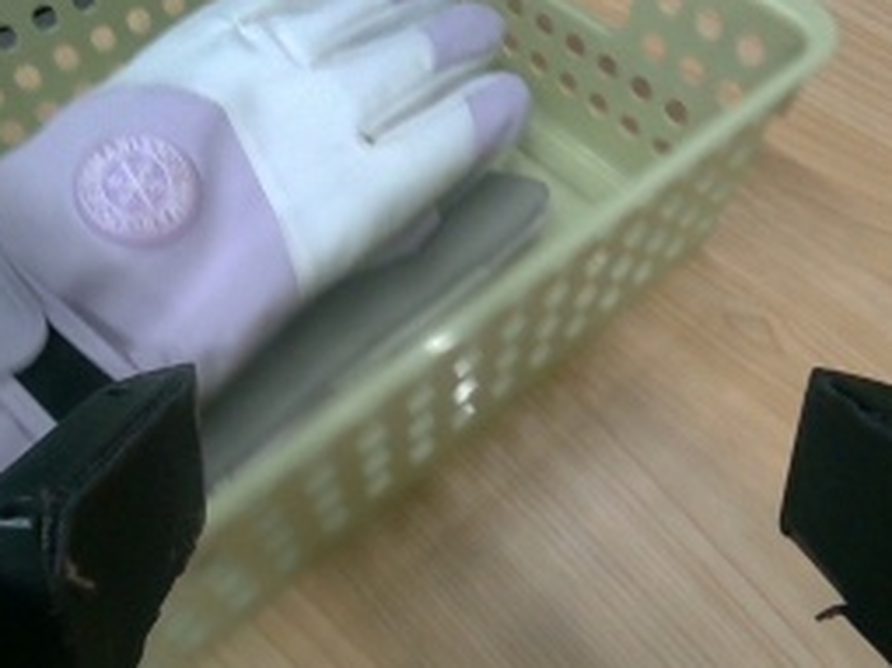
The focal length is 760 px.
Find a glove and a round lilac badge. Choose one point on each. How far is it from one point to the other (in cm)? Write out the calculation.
Glove: at (278, 141), depth ≈ 20.4 cm
Round lilac badge: at (138, 176), depth ≈ 18.9 cm
Gap across the image ≈ 3.5 cm
Depth gap = 20.4 - 18.9 = 1.5 cm
Straight-line distance = sqrt(gap across the image^2 + depth gap^2) = sqrt(3.5^2 + 1.5^2) = 3.8 cm
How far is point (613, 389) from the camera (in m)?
0.238
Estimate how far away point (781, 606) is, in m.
0.204
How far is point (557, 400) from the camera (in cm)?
23.6
